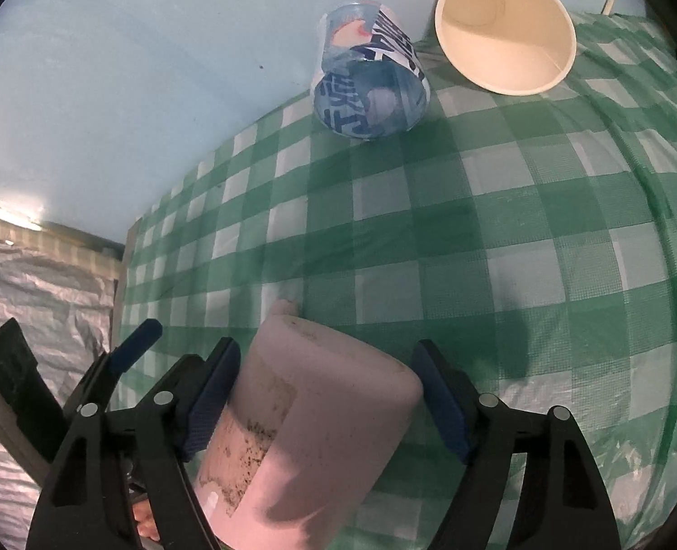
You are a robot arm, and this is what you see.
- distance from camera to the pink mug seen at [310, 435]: 75 mm
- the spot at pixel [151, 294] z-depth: 290 mm
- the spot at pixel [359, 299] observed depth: 147 mm
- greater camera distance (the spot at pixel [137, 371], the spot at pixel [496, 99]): the spot at pixel [137, 371]
